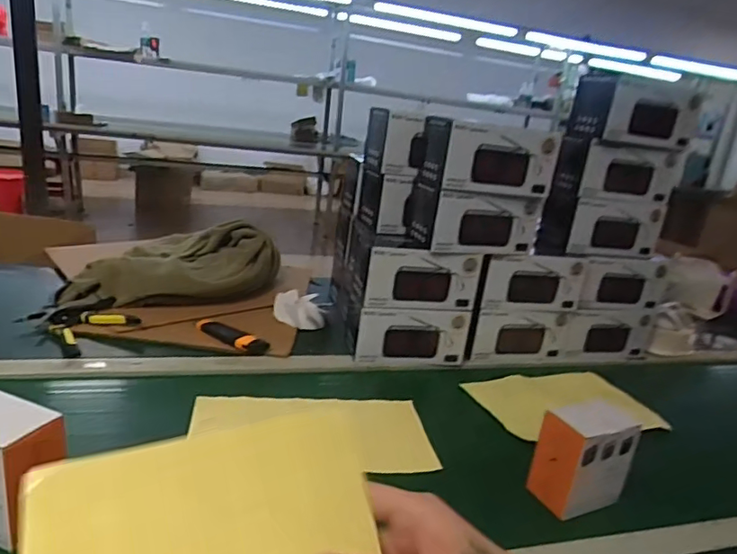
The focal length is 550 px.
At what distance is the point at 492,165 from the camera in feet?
2.883

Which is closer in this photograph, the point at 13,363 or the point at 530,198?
the point at 13,363

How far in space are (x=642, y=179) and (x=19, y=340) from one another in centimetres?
110.2

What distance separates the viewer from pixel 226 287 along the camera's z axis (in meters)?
1.036

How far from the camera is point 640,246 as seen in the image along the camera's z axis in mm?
1081

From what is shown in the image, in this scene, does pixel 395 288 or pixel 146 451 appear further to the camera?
pixel 395 288

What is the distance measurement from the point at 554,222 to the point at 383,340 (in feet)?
1.373

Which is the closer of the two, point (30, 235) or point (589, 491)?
point (589, 491)

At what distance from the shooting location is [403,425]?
2.546 feet

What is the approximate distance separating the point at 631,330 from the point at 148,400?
924 millimetres

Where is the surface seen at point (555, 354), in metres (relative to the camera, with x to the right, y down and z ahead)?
(0.363, 0.151, 1.068)

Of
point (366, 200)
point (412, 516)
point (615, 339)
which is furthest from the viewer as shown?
point (615, 339)

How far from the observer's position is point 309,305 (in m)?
1.061

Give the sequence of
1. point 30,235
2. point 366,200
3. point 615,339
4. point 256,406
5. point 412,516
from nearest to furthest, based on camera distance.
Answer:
1. point 412,516
2. point 256,406
3. point 366,200
4. point 615,339
5. point 30,235

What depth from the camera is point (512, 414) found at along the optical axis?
2.857ft

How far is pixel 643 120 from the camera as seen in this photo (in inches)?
39.86

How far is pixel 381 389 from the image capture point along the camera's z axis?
0.964 metres

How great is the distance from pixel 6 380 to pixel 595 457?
76.5cm

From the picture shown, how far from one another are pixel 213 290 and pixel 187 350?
0.168m

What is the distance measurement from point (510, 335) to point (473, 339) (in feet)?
0.276

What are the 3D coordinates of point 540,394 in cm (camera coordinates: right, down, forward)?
(28.8, 19.6, 92.2)

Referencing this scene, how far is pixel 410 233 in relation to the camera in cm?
95.1

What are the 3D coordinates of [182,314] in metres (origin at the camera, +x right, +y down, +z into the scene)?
(-0.345, 0.069, 1.020)
